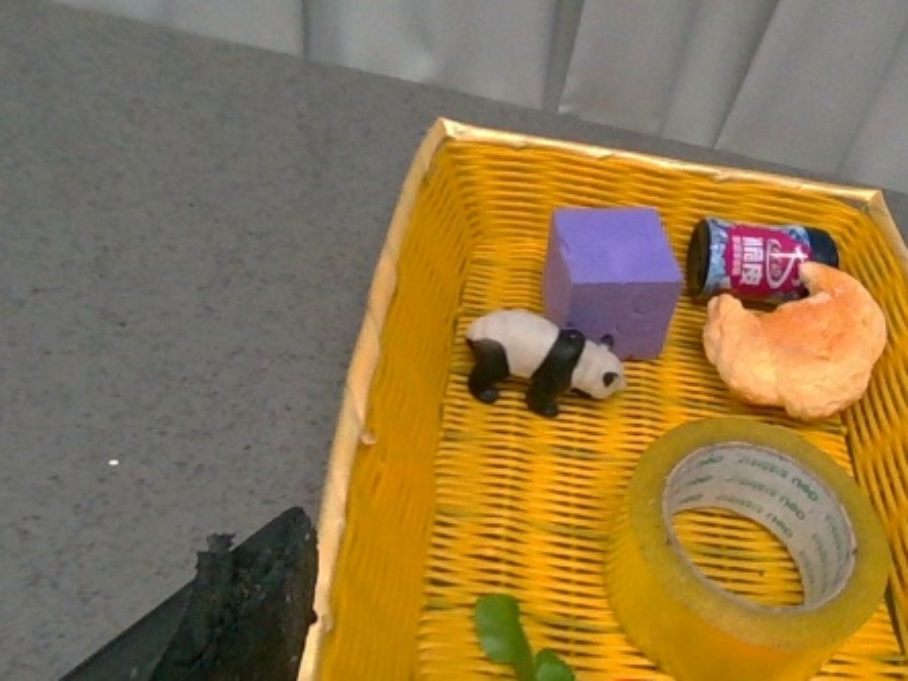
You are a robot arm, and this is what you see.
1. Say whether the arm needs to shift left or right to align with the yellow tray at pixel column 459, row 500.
Left.
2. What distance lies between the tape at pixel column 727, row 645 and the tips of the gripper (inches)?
8.6 inches.
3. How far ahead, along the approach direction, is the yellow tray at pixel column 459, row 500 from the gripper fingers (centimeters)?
21.8 centimeters.
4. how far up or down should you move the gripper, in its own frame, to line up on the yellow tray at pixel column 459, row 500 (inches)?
6.3 inches down.
